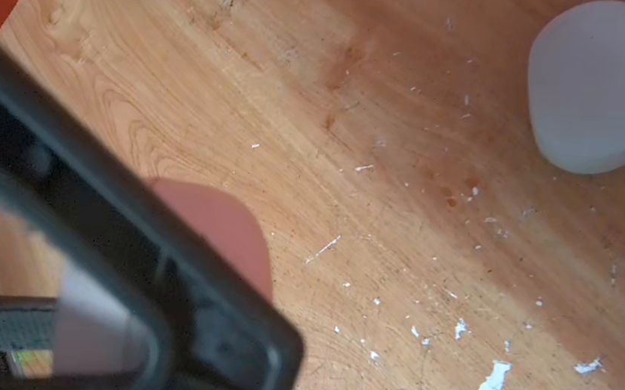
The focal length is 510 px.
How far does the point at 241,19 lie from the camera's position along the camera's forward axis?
332 mm

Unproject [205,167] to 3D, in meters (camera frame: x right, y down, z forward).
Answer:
(-0.068, -0.016, 0.307)

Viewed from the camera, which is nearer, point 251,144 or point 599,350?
point 599,350

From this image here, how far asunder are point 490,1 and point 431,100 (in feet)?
0.163

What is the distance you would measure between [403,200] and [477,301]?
55 mm

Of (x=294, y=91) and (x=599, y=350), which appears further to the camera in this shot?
(x=294, y=91)

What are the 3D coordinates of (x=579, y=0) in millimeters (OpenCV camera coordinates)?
(110, -76, 257)

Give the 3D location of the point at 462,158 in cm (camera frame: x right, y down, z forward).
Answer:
(6.4, -1.4, 25.2)

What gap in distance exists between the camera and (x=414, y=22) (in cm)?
28.4

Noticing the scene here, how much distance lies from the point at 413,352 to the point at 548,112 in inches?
4.07

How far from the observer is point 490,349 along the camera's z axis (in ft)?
0.729

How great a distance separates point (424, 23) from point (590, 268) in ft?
0.439

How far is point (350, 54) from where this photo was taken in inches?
11.52

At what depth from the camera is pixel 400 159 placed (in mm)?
263

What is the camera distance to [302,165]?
0.927ft

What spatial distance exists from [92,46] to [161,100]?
0.098 meters

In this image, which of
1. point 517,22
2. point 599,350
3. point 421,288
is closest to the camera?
point 599,350

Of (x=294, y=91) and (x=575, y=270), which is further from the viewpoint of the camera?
(x=294, y=91)

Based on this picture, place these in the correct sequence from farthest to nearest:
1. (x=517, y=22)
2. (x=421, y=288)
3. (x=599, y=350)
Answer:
(x=517, y=22), (x=421, y=288), (x=599, y=350)

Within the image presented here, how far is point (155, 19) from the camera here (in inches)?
14.38

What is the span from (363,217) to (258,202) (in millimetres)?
61

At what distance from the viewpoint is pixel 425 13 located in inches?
11.15

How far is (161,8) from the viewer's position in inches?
14.40
